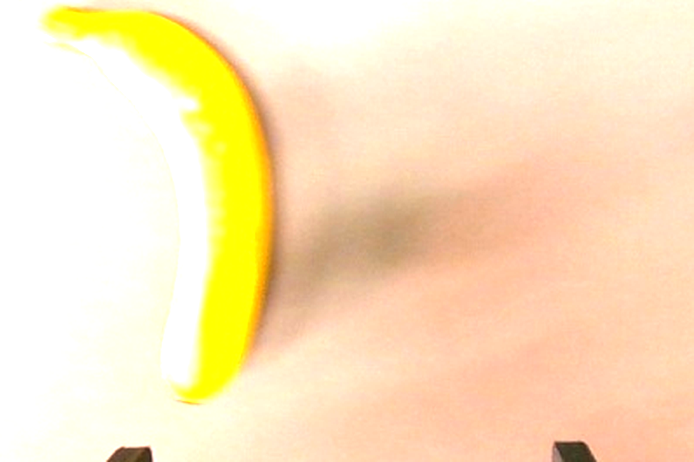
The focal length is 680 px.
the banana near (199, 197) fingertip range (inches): 6
